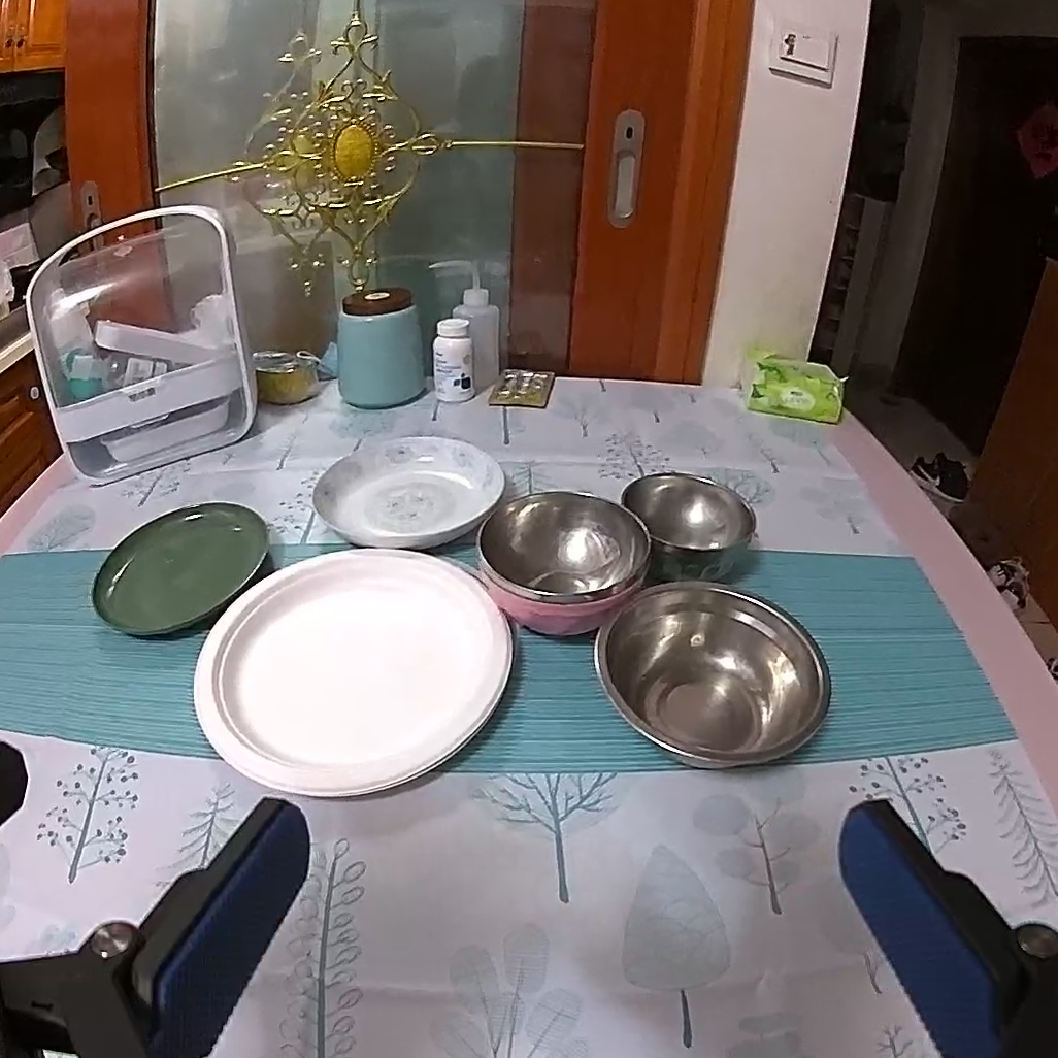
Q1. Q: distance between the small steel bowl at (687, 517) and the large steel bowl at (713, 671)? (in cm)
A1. 15.2 centimetres

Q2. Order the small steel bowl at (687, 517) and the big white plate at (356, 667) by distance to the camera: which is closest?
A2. the big white plate

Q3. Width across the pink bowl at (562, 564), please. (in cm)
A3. 11.7 centimetres

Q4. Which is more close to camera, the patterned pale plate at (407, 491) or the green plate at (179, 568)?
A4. the green plate

